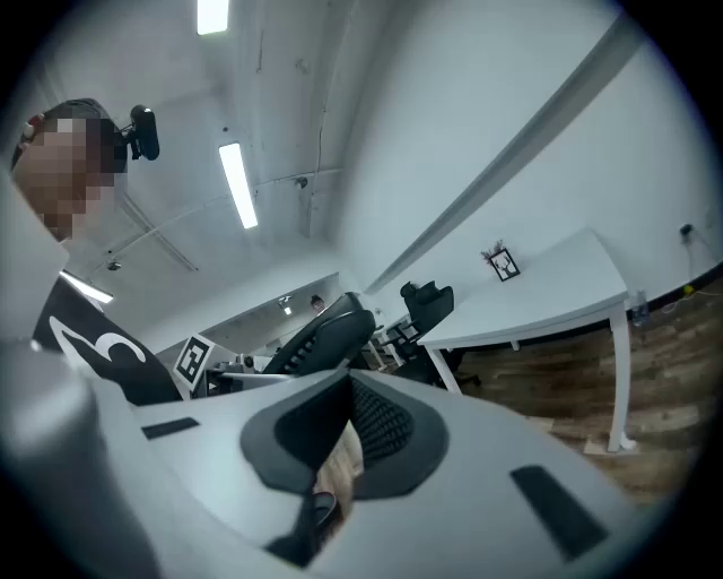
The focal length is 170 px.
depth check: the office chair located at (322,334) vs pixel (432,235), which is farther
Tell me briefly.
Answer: My answer is pixel (432,235).
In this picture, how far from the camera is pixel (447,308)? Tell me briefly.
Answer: Roughly 1.32 metres from the viewpoint.
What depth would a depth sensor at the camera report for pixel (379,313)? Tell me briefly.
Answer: Roughly 3.09 metres from the viewpoint.
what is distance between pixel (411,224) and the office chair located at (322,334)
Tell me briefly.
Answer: The distance is about 1.65 metres.
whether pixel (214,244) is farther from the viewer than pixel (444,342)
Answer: yep
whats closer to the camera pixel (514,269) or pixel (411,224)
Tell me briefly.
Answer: Pixel (514,269) is the nearer one.
